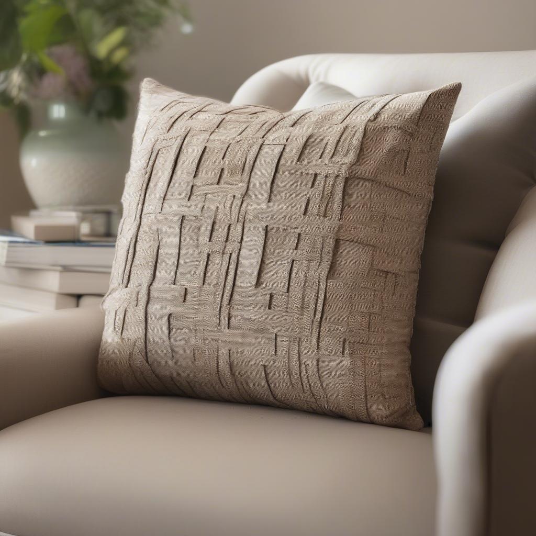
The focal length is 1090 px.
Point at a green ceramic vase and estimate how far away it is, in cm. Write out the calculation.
Position in the image: (73, 159)
Endpoints: (24, 138), (123, 181)
Size in pixels = √((123 - 24)² + (181 - 138)²) = 108 px
Physical size ≈ 22.7 cm
Depth = focal length × physical size / size in pixels = 1090 × 22.7 / 108 = 229.1 cm
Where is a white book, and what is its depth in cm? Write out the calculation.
Position in the image: (46, 227)
Endpoints: (11, 224), (79, 230)
Size in pixels = √((79 - 11)² + (230 - 224)²) = 68 px
Physical size ≈ 13.0 cm
Depth = focal length × physical size / size in pixels = 1090 × 13.0 / 68 = 208.4 cm
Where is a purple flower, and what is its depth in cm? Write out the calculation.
Position in the image: (69, 77)
Endpoints: (49, 99), (79, 52)
Size in pixels = √((79 - 49)² + (99 - 52)²) = 56 px
Physical size ≈ 11.9 cm
Depth = focal length × physical size / size in pixels = 1090 × 11.9 / 56 = 231.6 cm
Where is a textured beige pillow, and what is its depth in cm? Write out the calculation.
Position in the image: (272, 251)
Endpoints: (112, 391), (458, 93)
Size in pixels = √((458 - 112)² + (391 - 93)²) = 457 px
Physical size ≈ 65.8 cm
Depth = focal length × physical size / size in pixels = 1090 × 65.8 / 457 = 156.9 cm
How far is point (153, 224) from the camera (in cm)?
162.8
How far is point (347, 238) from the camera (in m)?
1.539
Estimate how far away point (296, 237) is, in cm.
154.7
